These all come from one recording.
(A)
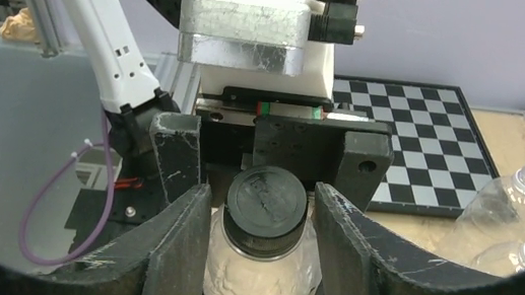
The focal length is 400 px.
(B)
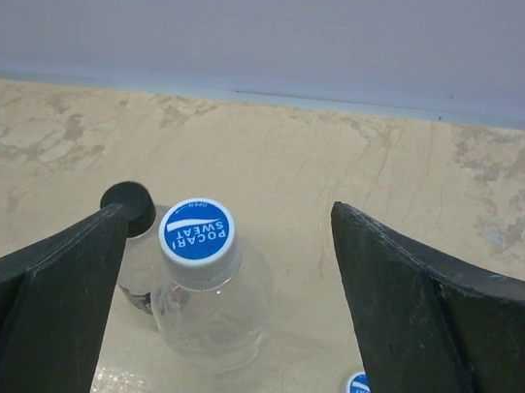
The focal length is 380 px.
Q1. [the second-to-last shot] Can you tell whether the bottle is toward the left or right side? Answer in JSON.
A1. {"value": "right"}

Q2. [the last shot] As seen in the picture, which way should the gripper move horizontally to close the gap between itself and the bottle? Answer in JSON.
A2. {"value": "left"}

